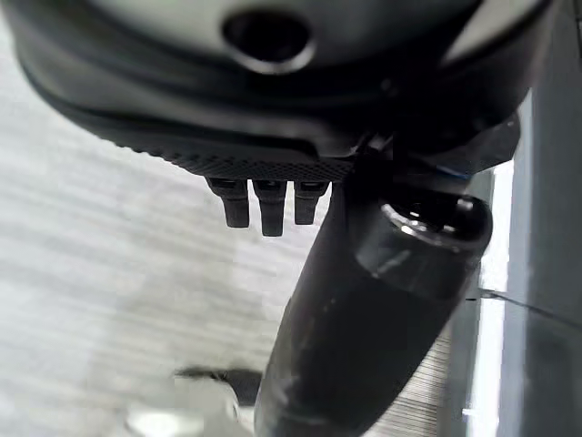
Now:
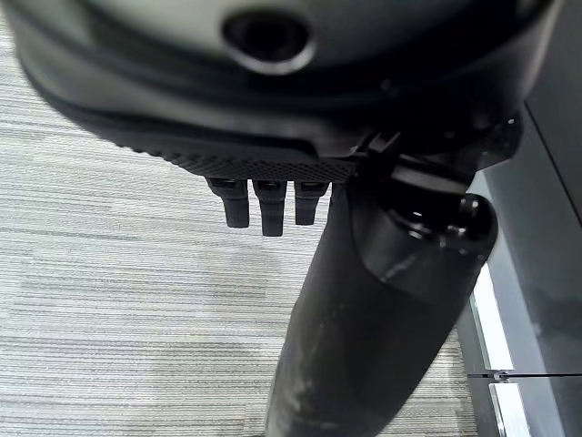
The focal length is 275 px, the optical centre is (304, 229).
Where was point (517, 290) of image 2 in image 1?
[525, 227]
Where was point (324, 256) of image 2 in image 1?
on the gripper
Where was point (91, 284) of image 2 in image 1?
hidden
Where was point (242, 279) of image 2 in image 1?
hidden
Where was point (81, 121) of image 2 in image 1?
on the gripper
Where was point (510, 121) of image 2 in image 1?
on the gripper
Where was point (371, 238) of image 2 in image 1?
on the gripper
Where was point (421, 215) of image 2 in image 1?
on the gripper
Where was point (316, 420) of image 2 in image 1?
on the gripper
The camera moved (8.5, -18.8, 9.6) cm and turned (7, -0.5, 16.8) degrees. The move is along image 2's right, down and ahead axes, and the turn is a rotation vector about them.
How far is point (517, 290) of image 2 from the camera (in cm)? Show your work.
Match in image 1: (525, 227)
Lens distortion: small
With the camera's turn undone = (525, 227) rotated by (-7, 0.5, -16.8) degrees = (522, 196)
Disparity in y = 196 − 290 = -94 px
Pixels from centre = 196 − 229 = -33 px
Depth = (focal length × move down − pixels from centre × move ahead) / disparity = (275 × (-18.8) − (-33) × 9.6) / (-94) = (-5170 − (-316.8)) / (-94) = -4853.2 / (-94) = 51.6 cm
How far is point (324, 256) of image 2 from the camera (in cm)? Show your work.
Match in image 1: it moves with the camera, so can't triangulate
Depth by eye ≈ 8.0 cm
